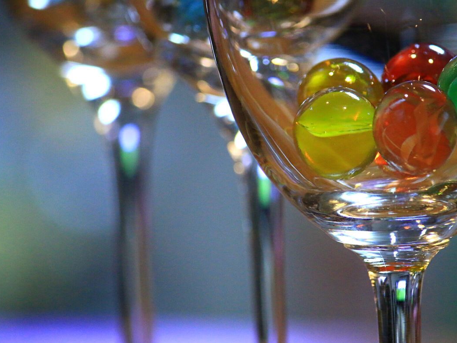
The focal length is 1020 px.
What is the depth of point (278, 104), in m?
0.203
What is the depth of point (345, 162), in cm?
19.0
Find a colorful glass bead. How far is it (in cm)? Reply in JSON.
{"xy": [415, 127], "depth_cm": 18.5}
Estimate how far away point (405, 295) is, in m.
0.192
